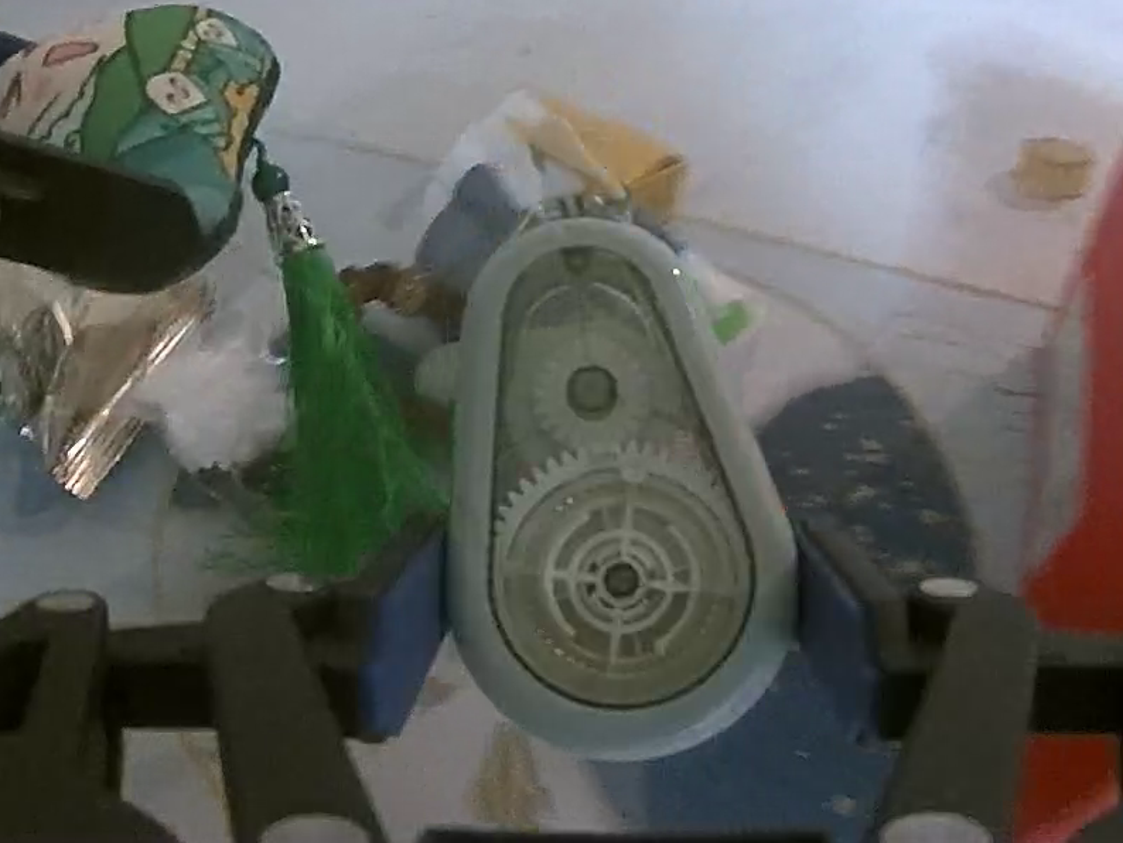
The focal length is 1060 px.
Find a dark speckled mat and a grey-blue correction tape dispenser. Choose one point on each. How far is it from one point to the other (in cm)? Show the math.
Dark speckled mat: at (866, 463), depth ≈ 32.8 cm
Grey-blue correction tape dispenser: at (604, 477), depth ≈ 13.5 cm
Offset in the image plane ≈ 8.4 cm
Depth offset = 32.8 - 13.5 = 19.3 cm
Distance = √(offset in the image plane² + depth offset²) = √(8.4² + 19.3²) = 21.0 cm
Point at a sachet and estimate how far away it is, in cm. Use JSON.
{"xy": [144, 102], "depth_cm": 16.1}
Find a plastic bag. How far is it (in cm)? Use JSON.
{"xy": [498, 180], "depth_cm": 32.8}
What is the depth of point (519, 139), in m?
0.327
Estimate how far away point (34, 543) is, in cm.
28.4
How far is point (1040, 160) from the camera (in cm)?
42.4
